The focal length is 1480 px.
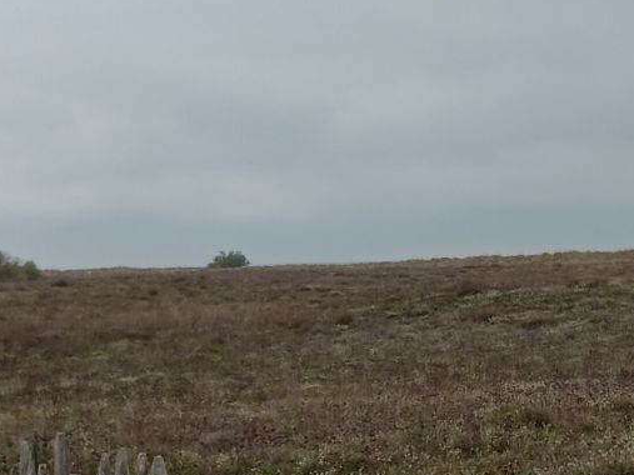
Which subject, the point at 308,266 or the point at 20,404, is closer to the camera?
the point at 20,404

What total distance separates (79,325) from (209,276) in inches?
584

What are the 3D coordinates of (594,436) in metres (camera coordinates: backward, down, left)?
(-9.63, 1.30, -1.81)

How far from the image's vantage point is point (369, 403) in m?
13.0

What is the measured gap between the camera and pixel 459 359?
62.3 feet

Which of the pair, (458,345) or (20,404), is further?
(458,345)

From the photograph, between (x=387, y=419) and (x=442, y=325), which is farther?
(x=442, y=325)

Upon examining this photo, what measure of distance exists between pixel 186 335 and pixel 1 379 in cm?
517

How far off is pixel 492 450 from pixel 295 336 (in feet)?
47.7

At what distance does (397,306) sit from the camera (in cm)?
2762

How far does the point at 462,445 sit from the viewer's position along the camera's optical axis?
378 inches

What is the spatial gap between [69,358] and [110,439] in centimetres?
1118

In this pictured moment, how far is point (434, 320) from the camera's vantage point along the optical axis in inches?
999

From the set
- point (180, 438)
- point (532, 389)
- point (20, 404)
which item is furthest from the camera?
point (20, 404)

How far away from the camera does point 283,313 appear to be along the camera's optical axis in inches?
1082

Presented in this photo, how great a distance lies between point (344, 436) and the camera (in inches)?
414

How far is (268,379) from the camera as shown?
17422 millimetres

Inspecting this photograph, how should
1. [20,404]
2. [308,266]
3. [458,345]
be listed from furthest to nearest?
[308,266] > [458,345] > [20,404]

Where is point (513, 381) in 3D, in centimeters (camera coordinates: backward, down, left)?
(-1498, 146, -199)

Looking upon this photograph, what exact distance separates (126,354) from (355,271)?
21.3 metres

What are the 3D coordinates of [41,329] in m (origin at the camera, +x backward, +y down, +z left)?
(-26.76, 1.65, 4.95)

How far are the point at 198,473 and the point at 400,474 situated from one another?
4.82 feet

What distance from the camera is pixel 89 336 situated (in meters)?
24.8
